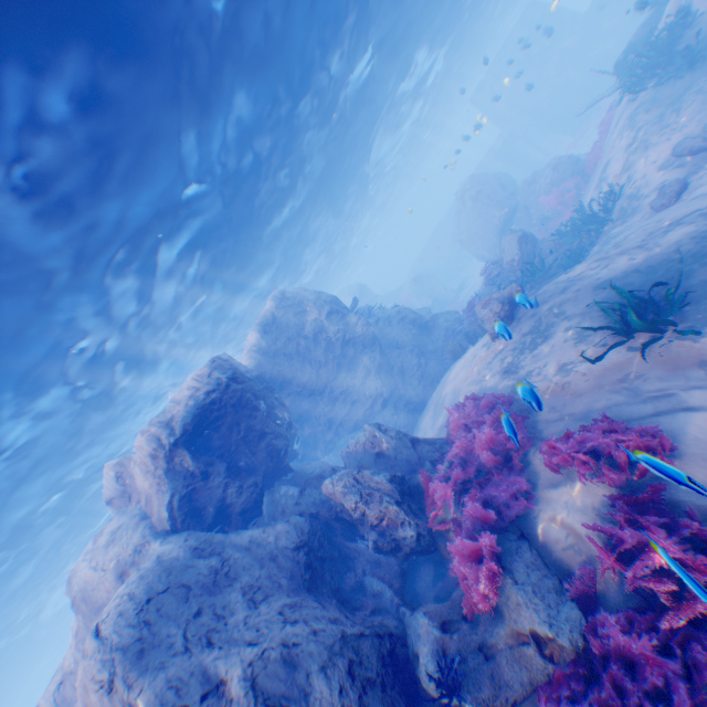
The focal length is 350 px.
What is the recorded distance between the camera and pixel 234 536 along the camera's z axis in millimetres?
7324

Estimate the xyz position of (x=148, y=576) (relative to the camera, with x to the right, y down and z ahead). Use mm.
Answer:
(-3634, 3948, 6270)

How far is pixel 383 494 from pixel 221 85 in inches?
448

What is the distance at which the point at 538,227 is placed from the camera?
68.9 ft

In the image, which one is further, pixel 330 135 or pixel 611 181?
pixel 330 135

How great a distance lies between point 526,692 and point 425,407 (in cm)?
1105

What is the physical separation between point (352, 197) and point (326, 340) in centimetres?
1874

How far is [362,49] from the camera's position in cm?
1527

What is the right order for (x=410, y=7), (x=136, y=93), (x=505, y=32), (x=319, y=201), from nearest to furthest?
(x=136, y=93) < (x=410, y=7) < (x=319, y=201) < (x=505, y=32)

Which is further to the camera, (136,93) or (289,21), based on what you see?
(289,21)

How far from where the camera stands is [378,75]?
18422mm

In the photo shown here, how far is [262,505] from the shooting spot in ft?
29.5

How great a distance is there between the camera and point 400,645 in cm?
534

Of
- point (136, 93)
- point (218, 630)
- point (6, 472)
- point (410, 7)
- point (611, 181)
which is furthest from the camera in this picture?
point (410, 7)

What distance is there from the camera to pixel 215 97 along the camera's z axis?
9.87 meters

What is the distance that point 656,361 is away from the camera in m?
5.72

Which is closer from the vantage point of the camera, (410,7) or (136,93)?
(136,93)

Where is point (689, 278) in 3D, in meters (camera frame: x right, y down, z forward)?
(6.20, -1.38, 6.52)

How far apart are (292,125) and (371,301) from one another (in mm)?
24386

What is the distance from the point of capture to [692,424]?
15.1 feet

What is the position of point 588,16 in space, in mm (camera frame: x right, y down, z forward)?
(20627, -29655, 31062)

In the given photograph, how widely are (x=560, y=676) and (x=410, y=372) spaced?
12.9 m

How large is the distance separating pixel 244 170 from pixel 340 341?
773 cm
